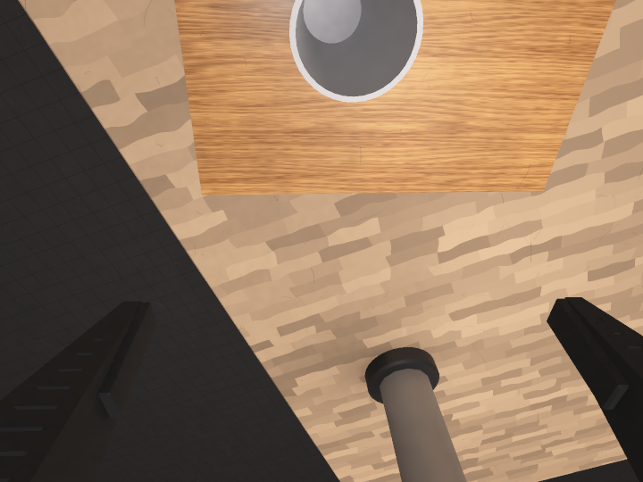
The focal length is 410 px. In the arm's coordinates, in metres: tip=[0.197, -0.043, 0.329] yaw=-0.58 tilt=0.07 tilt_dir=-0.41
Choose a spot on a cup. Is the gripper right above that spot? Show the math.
Cup: at (354, 45)
Where the gripper would land: (297, 63)
Gap right in the picture ~ 0.038 m
Gap up in the picture ~ 0.017 m
Picture right, in the arm's axes = (cos(yaw), sin(yaw)) = (cos(-0.58), sin(-0.58)) = (0.836, -0.548)
Picture up, in the arm's axes = (-sin(yaw), cos(yaw)) = (0.548, 0.836)
Move = gap right * picture right + gap up * picture up = 0.038 * (0.836, -0.548) + 0.017 * (0.548, 0.836) = (0.041, -0.007) m
Target = tip + move = (0.197, -0.043) + (0.041, -0.007) = (0.238, -0.050) m
Length of the move = sqrt(0.041**2 + (-0.007)**2) = 0.042 m
Lined up (within 0.02 m)? 0.042 >= 0.02, so no
